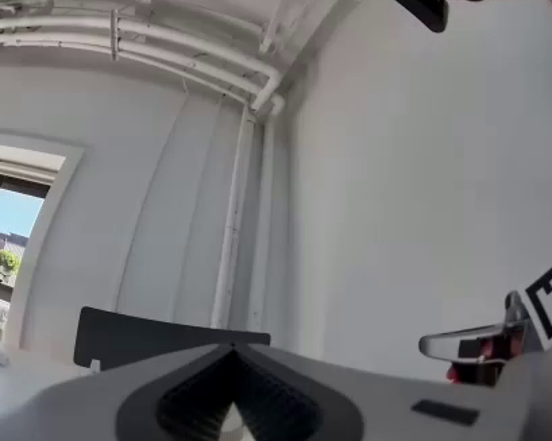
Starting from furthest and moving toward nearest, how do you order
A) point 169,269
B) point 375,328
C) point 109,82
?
point 109,82 > point 169,269 > point 375,328

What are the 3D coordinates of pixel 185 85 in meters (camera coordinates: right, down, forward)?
(-0.726, -1.193, 1.500)

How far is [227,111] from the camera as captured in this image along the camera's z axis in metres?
1.670

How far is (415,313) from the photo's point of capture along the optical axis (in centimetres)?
66.6

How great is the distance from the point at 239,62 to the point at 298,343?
6.653ft

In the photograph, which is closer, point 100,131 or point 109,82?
point 100,131

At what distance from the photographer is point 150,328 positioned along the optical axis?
1.962ft

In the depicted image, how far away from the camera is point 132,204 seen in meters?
0.983

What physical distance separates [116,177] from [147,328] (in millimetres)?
911

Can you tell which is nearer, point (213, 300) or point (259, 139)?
point (213, 300)

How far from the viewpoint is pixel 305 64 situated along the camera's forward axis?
2.065 m

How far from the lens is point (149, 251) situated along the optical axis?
0.944m

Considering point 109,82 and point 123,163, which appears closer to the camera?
point 123,163

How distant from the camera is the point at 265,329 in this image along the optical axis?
113.1 cm

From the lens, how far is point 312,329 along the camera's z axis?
1043mm

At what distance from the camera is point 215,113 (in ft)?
5.201

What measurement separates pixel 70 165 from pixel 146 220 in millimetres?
601

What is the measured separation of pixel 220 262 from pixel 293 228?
0.630 metres

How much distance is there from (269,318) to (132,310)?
79.4 centimetres

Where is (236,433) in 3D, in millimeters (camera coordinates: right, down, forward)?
(-132, 957, 617)

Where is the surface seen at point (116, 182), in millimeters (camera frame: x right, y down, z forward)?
(-917, -250, 970)

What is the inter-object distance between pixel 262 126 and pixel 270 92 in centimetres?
34.3

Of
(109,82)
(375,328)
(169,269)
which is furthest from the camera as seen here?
(109,82)
